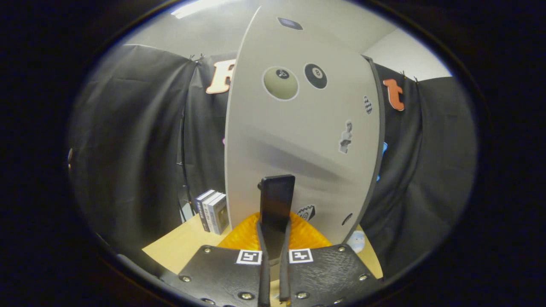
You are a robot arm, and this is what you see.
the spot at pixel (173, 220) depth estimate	0.73 m
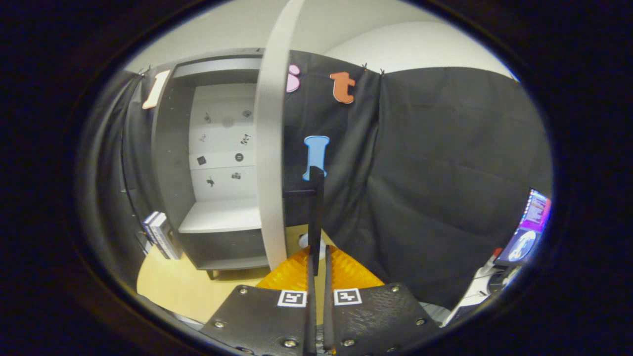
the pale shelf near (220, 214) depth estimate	0.51 m
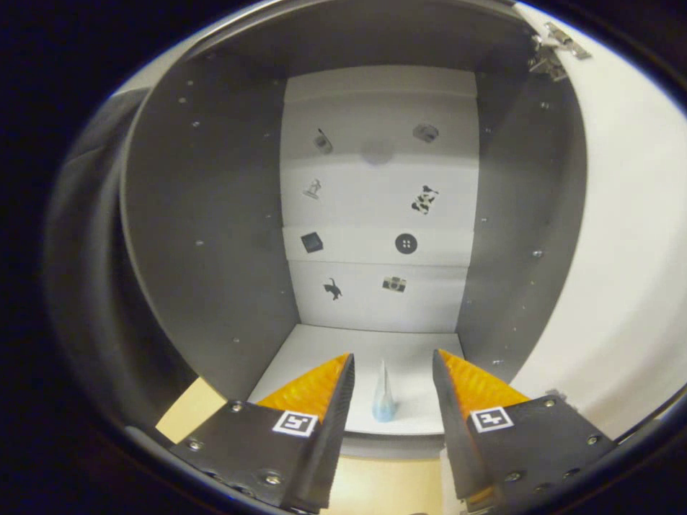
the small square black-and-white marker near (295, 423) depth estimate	0.07 m
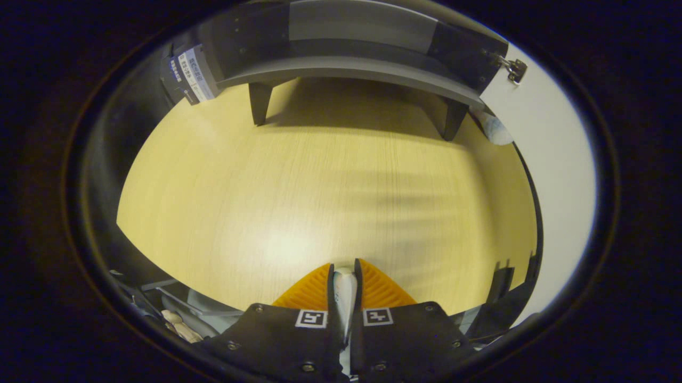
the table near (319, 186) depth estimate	0.21 m
